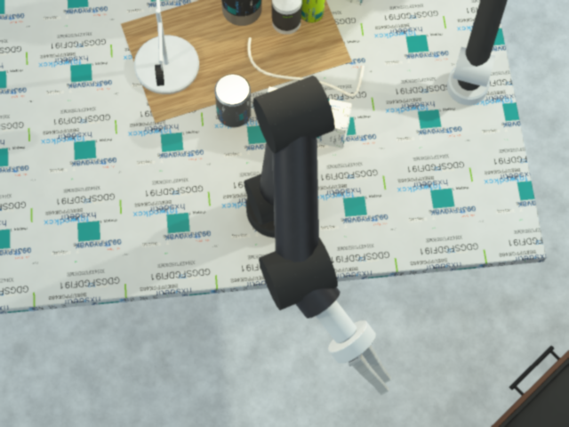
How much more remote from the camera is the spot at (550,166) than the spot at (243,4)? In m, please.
By about 0.81 m.

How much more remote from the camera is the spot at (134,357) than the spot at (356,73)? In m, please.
By about 0.55 m.

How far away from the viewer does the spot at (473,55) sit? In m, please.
It's about 2.49 m away.

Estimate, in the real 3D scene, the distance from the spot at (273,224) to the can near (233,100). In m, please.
approx 0.27 m

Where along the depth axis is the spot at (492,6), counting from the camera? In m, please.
2.41 m, roughly.

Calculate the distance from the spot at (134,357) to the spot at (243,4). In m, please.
That's roughly 1.06 m.

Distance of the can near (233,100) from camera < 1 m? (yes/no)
no

